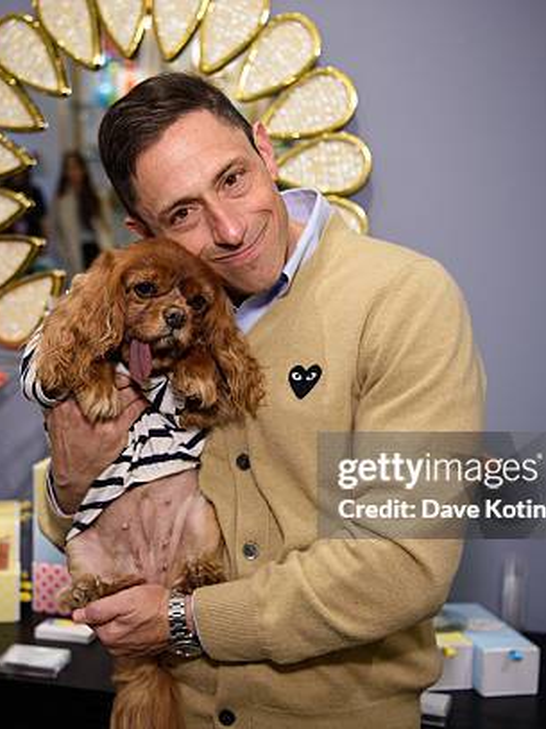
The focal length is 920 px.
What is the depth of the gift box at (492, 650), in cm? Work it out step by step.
Edge pixels: (477, 603), (515, 696)
Real size ≈ 25.3 cm
Size in pixels = √((515 − 477)² + (696 − 603)²) = 100 px
Distance from the camera = focal length × real size ÷ size in pixels = 920 × 25.3 ÷ 100 = 232.8 cm
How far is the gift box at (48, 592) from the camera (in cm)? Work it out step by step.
Edge pixels: (50, 562), (50, 615)
Real size ≈ 15.7 cm
Size in pixels = 615 − 562 = 53 px
Distance from the camera = focal length × real size ÷ size in pixels = 920 × 15.7 ÷ 53 = 272.5 cm
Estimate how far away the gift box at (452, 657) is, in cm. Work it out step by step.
Edge pixels: (450, 631), (450, 691)
Real size ≈ 15.5 cm
Size in pixels = 691 − 631 = 60 px
Distance from the camera = focal length × real size ÷ size in pixels = 920 × 15.5 ÷ 60 = 237.7 cm
